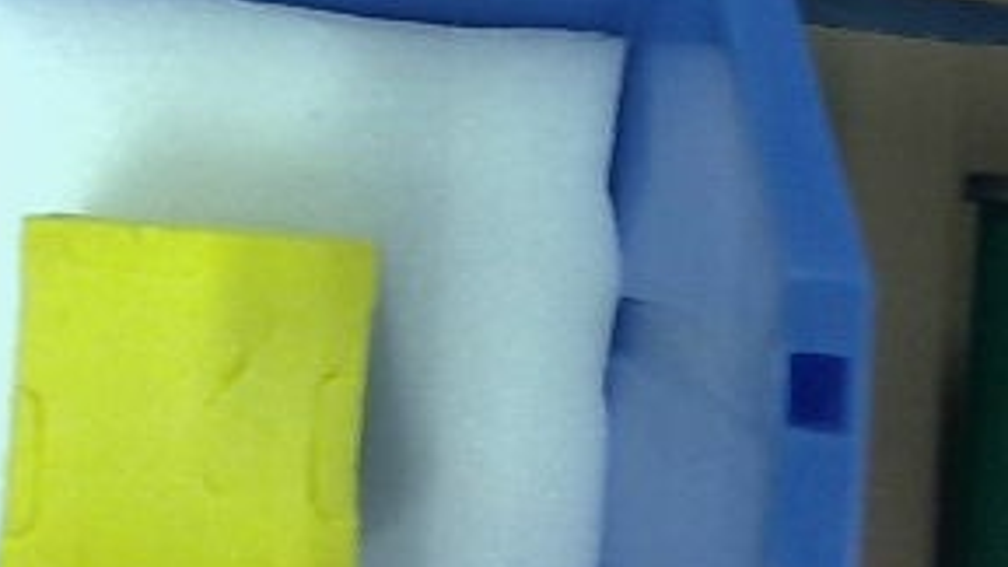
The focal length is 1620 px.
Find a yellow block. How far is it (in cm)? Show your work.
Pixel: (194, 362)
Edges: (17, 409), (359, 435)
Span in the image = sqrt((359 - 17)^2 + (435 - 409)^2) = 343 px
True span: about 5.6 cm
Depth = focal length * true span / span in the image = 1620 * 5.6 / 343 = 26.4 cm
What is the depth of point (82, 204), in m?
0.328
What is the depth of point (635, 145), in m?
0.316
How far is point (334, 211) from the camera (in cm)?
32.7
